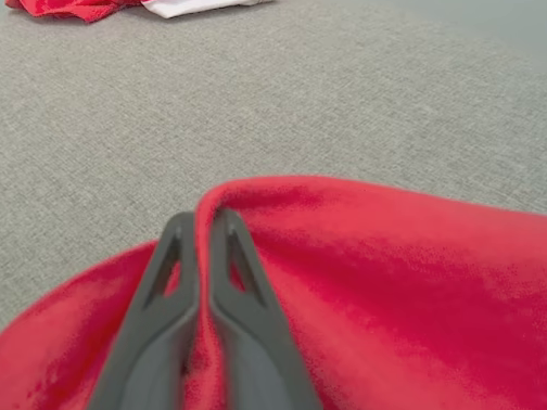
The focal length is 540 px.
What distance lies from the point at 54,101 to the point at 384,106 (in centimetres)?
18.3

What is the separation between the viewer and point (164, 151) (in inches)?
10.11

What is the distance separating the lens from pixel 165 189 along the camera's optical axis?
0.779 feet

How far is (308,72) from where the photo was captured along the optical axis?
1.019ft

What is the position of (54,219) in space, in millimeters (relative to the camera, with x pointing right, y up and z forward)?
(-96, -7, 226)

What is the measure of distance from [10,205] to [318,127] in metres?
0.153

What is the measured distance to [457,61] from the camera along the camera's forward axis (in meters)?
0.329

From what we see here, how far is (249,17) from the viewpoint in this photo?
0.370 metres

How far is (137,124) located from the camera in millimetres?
273

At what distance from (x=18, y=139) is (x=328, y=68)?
0.178 metres

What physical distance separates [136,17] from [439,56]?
20.7cm

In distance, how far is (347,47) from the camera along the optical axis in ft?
1.103

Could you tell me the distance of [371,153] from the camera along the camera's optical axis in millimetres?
256

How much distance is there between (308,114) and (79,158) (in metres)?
0.118

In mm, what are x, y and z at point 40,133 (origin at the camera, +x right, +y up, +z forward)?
(-124, 38, 270)

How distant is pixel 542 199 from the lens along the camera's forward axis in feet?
0.780

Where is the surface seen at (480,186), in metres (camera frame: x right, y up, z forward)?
(0.086, 0.008, 0.243)

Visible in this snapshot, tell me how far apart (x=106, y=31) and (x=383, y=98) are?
0.650 feet
